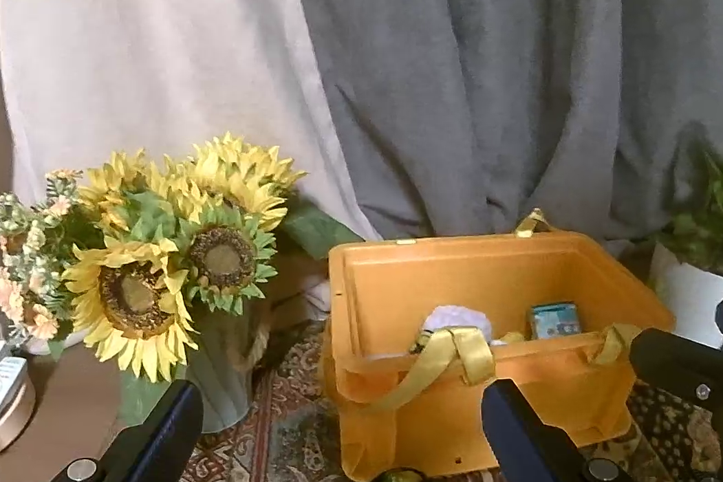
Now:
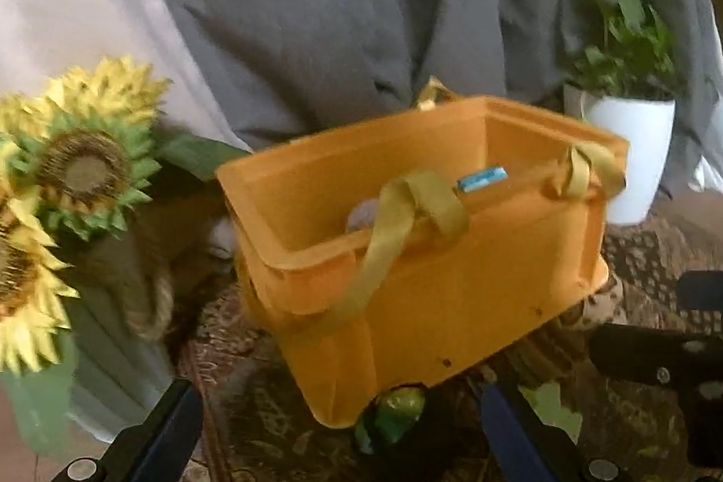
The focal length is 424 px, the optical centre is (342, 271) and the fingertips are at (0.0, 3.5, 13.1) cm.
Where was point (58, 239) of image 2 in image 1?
[193, 305]
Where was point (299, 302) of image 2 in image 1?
[349, 391]
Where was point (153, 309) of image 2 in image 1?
[249, 346]
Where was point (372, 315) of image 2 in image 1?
[401, 416]
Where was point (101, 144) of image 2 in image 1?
[237, 240]
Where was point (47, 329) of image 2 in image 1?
[170, 360]
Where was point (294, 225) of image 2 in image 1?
[377, 311]
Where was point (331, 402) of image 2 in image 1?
[357, 461]
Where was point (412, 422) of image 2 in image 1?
out of view
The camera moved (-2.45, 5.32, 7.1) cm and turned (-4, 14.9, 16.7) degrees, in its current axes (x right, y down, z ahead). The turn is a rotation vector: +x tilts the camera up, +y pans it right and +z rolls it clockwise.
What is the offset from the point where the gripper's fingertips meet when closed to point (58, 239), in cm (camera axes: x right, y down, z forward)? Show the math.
Match in image 1: (193, 305)
Lens distortion: too large to triangulate
Estimated depth ~ 15.3 cm
Right of the camera ~ -12.2 cm
Down from the camera ~ -1.4 cm
From the fingertips = (right, down, depth) - fingertips = (-12.2, -1.4, 15.3) - (0.0, 3.5, 13.1) = (-12.2, -4.9, 2.2) cm
Between the fingers? no
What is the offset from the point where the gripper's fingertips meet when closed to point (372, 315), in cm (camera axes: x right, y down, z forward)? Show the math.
Match in image 1: (401, 416)
Lens distortion: too large to triangulate
Estimated depth ~ 24.7 cm
Right of the camera = (x - centre x) * depth / focal length = (372 - 342) * 24.7 / 424 = 1.7 cm
Down from the camera = (y - centre y) * depth / focal length = (315 - 271) * 24.7 / 424 = 2.6 cm
From the fingertips = (right, down, depth) - fingertips = (1.7, 2.6, 24.7) - (0.0, 3.5, 13.1) = (1.7, -0.9, 11.6) cm
Between the fingers? no
